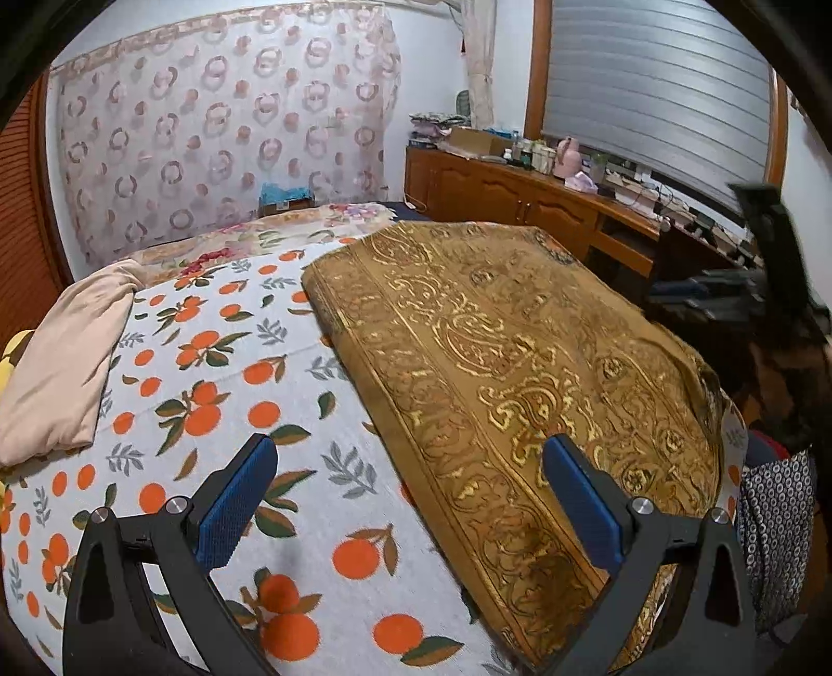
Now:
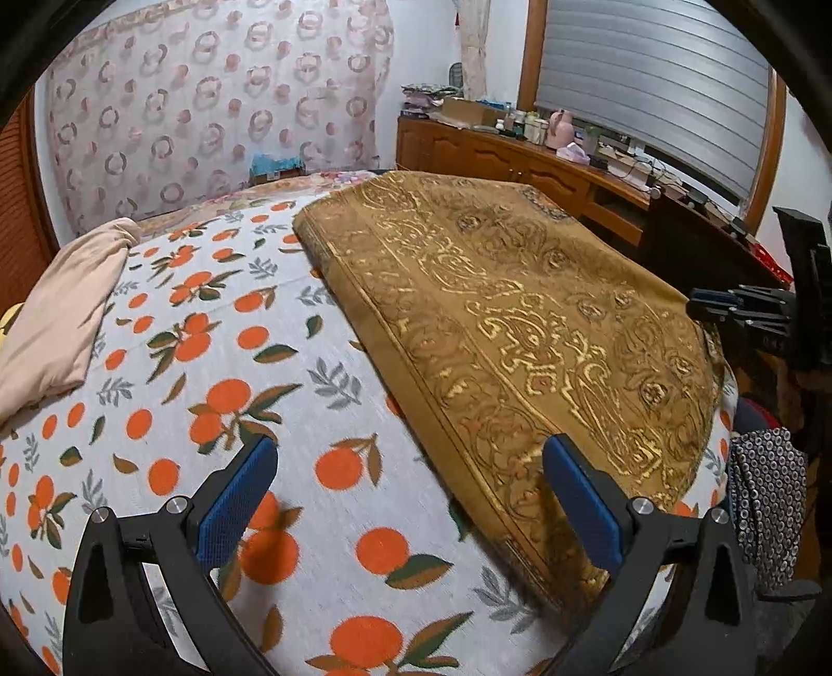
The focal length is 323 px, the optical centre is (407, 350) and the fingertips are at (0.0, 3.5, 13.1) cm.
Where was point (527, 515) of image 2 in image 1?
[526, 611]
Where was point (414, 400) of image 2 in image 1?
[426, 495]
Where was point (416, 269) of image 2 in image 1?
[430, 339]
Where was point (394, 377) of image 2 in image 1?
[408, 468]
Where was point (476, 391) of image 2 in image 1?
[486, 492]
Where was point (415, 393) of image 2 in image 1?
[427, 490]
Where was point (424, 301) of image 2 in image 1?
[438, 387]
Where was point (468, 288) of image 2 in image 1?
[483, 365]
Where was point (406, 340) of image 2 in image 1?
[419, 435]
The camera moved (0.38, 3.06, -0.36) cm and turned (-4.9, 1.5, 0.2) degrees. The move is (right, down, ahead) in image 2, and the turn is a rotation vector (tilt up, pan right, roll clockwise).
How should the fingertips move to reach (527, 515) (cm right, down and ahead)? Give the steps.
Same point in image 1: (526, 611)
Lens distortion: too large to triangulate
Depth ~ 10.4 cm
Right of the camera ~ 4.5 cm
Down from the camera ~ 6.2 cm
Offset = (right, down, depth) - fingertips = (4.5, 6.2, 10.4) - (0.0, 3.5, 13.1) = (4.5, 2.7, -2.7) cm
Between the fingers? no
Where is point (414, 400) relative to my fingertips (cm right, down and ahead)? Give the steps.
Same point in image 1: (426, 495)
Lens distortion: too large to triangulate
Depth ~ 14.6 cm
Right of the camera = (x - centre x) * depth / focal length = (414 - 407) * 14.6 / 323 = 0.3 cm
Down from the camera = (y - centre y) * depth / focal length = (400 - 350) * 14.6 / 323 = 2.3 cm
Offset = (right, down, depth) - fingertips = (0.3, 2.3, 14.6) - (0.0, 3.5, 13.1) = (0.3, -1.2, 1.5) cm
Between the fingers? no
